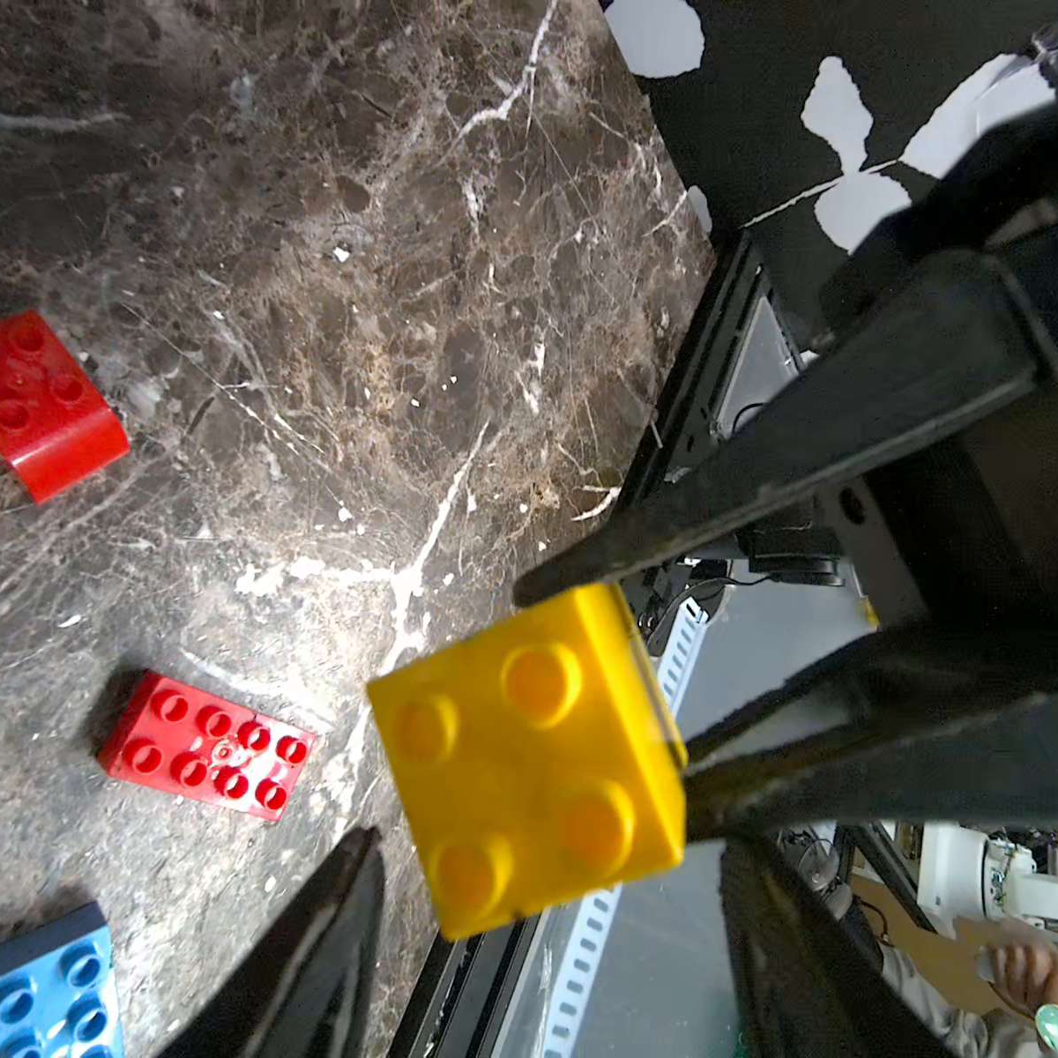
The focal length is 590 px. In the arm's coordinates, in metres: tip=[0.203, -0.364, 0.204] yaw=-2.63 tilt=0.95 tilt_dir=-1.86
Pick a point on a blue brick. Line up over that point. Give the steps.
Blue brick: at (43, 979)
Going straight down, the gripper lands at: (210, 713)
Offset right in the picture ≈ -0.040 m
Offset up in the picture ≈ -0.068 m
Picture right, in the arm's axes = (cos(yaw), sin(yaw)) = (cos(-2.63), sin(-2.63)) = (-0.872, -0.490)
Picture up, in the arm's axes = (-sin(yaw), cos(yaw)) = (0.490, -0.872)
Move = offset right × picture right + offset up × picture up = -0.040 × (-0.872, -0.490) + (-0.068) × (0.490, -0.872) = (0.002, 0.079) m
Target = tip + move = (0.203, -0.364) + (0.002, 0.079) = (0.205, -0.285) m
Distance to move = √(0.002² + 0.079²) = 0.079 m
Lined up before moving (within 0.02 m)? 0.079 ≥ 0.02, so no
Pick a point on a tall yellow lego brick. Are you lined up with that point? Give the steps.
Tall yellow lego brick: at (537, 758)
Going straight down, the gripper lands at: (210, 713)
Offset right in the picture ≈ -0.021 m (measured in the arm's xy plane; from this camera angle, the point appears right of the landing spot)
Offset up in the picture ≈ 0.020 m (measured in the arm's xy plane; from this camera angle, the point appears below the landing spot)
Picture right, in the arm's axes = (cos(yaw), sin(yaw)) = (cos(-2.63), sin(-2.63)) = (-0.872, -0.490)
Picture up, in the arm's axes = (-sin(yaw), cos(yaw)) = (0.490, -0.872)
Move = offset right × picture right + offset up × picture up = -0.021 × (-0.872, -0.490) + 0.020 × (0.490, -0.872) = (0.028, -0.007) m
Target = tip + move = (0.203, -0.364) + (0.028, -0.007) = (0.231, -0.371) m
Distance to move = √(0.028² + (-0.007)²) = 0.029 m
Lined up (within 0.02 m)? 0.029 ≥ 0.02, so no
